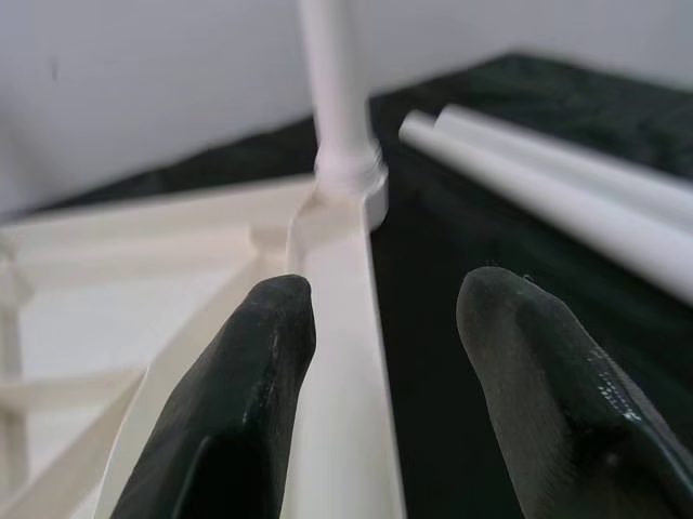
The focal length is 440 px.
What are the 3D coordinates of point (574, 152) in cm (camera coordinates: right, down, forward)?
(18.5, -8.6, 35.9)

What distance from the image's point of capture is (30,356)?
0.819 feet

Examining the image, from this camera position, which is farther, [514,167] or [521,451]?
[514,167]

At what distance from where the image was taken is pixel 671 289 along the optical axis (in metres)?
0.233

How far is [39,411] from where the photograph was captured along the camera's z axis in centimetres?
21.8

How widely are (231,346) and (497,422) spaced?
2.02 inches

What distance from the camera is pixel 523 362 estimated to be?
0.069m

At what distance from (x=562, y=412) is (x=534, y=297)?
2.5cm

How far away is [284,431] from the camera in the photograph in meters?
0.070

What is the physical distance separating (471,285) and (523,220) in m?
0.225

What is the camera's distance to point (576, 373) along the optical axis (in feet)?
0.201

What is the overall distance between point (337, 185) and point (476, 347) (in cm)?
23.1

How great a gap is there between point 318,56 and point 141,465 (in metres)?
0.270

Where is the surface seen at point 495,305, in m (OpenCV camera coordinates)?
(0.027, 0.009, 0.083)

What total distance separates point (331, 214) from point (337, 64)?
0.096 metres

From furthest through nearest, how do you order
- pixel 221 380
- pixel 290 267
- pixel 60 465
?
pixel 290 267 > pixel 60 465 > pixel 221 380

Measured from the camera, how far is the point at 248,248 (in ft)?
0.974

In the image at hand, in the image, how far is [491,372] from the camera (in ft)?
0.279

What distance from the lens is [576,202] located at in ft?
0.884

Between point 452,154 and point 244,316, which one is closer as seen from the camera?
point 244,316

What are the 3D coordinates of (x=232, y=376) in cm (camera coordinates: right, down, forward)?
(-1.6, 1.7, 6.1)

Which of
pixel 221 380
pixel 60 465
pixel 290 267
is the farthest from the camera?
pixel 290 267

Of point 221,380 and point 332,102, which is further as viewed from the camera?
point 332,102
